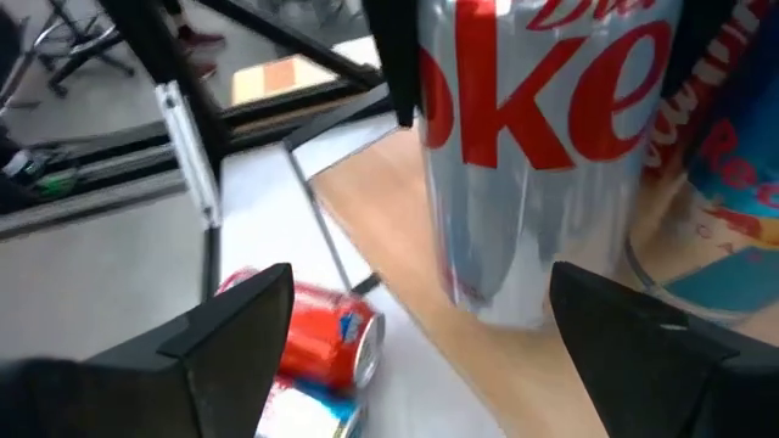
The fingertips will meet the red can seen at (324,341) after a gripper-frame move of 53 mm left, 113 mm down and 120 mm forward.
